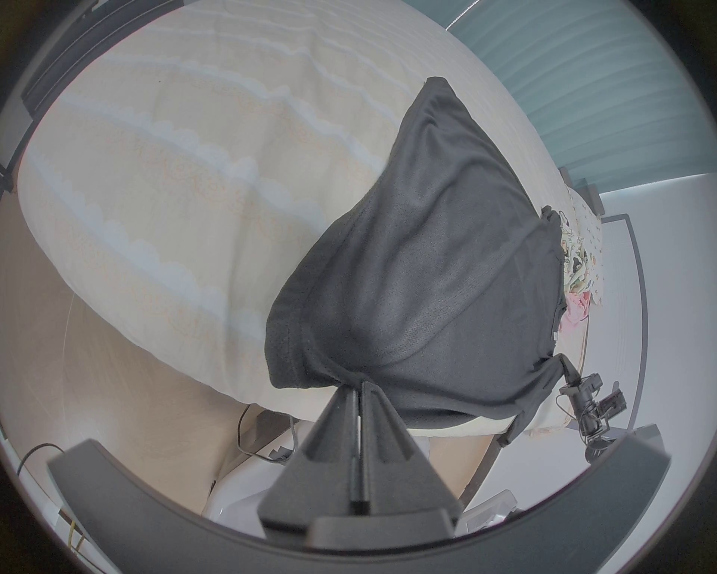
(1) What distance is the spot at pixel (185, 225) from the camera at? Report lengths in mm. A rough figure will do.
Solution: 85
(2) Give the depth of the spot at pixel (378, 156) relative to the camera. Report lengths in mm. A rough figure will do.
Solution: 146
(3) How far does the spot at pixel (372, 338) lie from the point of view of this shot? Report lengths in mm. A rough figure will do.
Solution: 126
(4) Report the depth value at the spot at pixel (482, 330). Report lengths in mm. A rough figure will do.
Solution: 181
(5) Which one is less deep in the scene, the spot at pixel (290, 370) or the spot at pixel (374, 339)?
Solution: spot at pixel (290, 370)
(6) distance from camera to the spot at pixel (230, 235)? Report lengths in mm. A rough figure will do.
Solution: 96
